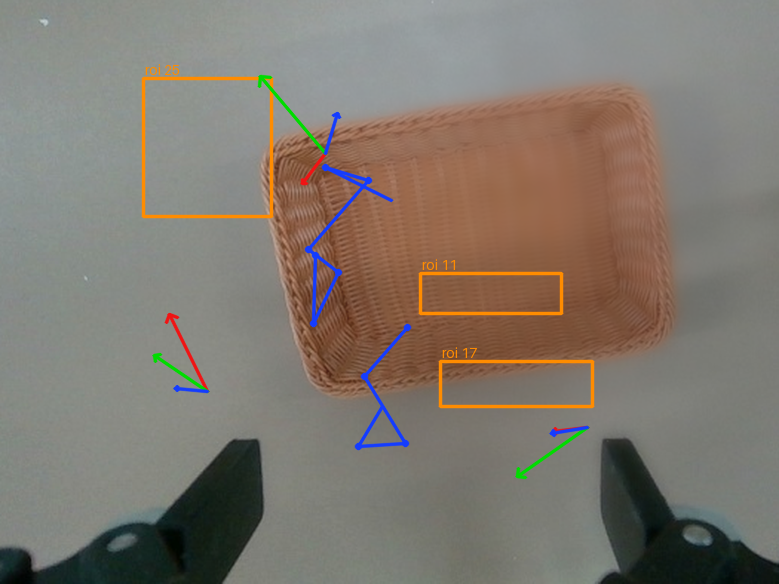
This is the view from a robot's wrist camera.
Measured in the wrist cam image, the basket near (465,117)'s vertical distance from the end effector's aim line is 5.2 inches up.
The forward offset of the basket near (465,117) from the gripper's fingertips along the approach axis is 13.1 inches.
